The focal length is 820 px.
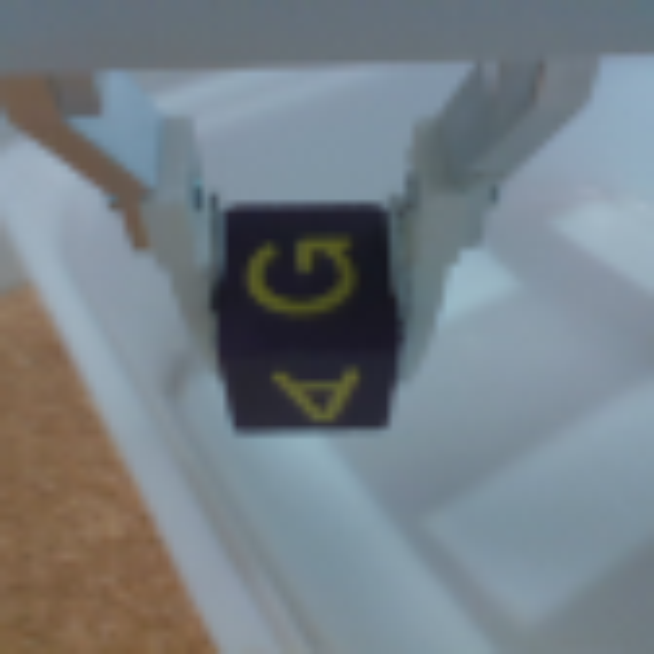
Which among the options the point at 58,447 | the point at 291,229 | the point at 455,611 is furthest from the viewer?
the point at 58,447

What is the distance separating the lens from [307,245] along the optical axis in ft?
0.523

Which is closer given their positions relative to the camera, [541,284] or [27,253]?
[27,253]

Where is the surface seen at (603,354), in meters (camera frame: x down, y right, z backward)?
(0.010, 0.104, -0.320)

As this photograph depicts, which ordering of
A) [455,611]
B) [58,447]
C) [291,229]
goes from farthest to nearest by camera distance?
[58,447], [455,611], [291,229]

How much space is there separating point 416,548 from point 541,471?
0.175ft

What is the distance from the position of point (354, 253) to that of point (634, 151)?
28.0 cm

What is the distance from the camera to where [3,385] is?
1.148 ft

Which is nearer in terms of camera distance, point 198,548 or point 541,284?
point 198,548

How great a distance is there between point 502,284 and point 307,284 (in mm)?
213

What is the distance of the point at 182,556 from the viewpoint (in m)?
0.184

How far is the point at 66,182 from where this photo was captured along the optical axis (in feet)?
0.982

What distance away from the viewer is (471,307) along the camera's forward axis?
1.132ft

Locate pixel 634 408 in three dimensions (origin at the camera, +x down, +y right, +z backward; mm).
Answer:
(29, 109, -301)

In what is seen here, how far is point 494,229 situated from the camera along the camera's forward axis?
1.250 ft

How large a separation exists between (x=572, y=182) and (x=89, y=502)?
0.847 feet

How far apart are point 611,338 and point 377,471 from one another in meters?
0.111

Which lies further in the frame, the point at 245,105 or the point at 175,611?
the point at 245,105

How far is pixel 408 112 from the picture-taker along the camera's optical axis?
0.367 metres

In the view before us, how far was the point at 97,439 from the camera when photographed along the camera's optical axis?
0.325m

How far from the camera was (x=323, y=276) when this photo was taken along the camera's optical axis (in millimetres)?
157

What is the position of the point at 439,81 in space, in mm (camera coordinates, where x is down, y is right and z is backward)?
(-111, 47, -370)

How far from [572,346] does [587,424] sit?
0.128 feet
